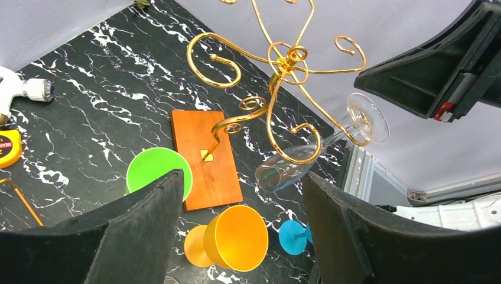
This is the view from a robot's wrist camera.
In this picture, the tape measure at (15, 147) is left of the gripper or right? Left.
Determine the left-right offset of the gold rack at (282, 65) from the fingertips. 0.045m to the right.
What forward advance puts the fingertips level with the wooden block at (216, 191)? Roughly 0.173m.
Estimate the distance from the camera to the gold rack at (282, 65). Roughly 0.294m.
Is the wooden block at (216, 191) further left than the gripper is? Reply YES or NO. YES.
